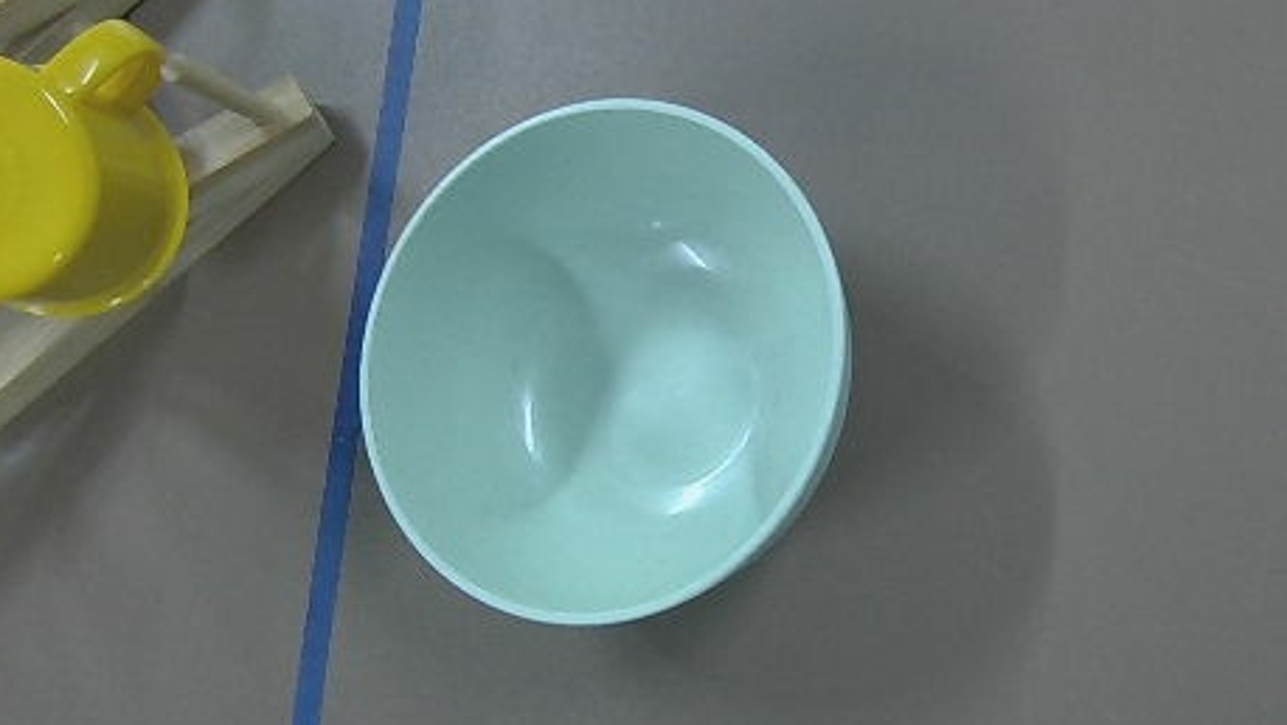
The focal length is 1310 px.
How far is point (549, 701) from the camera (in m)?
0.380
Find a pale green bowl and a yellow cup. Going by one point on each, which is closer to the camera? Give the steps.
Pale green bowl: pixel (608, 347), depth ≈ 38.6 cm
Yellow cup: pixel (51, 178), depth ≈ 34.4 cm
Depths: 34.4 < 38.6
Closer: yellow cup
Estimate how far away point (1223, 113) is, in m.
0.349
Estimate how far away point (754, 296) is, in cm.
37.1
